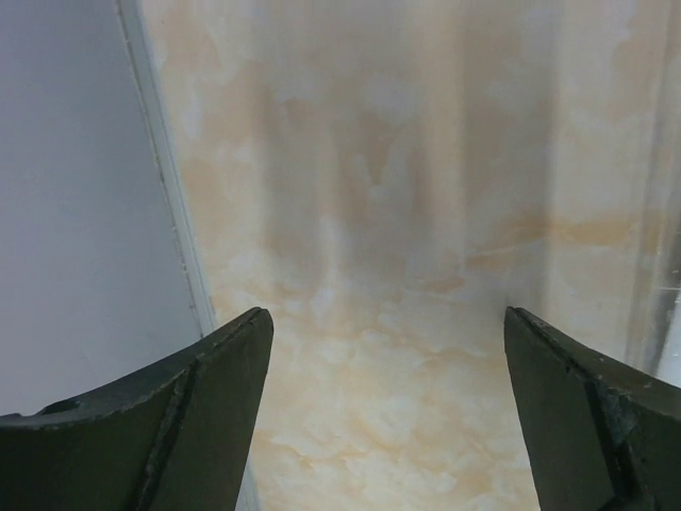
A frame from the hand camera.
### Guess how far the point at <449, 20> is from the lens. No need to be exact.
5 in

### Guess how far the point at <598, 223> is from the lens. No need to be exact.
5 in

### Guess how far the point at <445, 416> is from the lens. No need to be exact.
7 in

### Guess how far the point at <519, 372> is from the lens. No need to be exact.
5 in

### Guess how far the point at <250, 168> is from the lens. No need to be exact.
7 in

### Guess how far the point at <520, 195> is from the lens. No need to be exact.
5 in

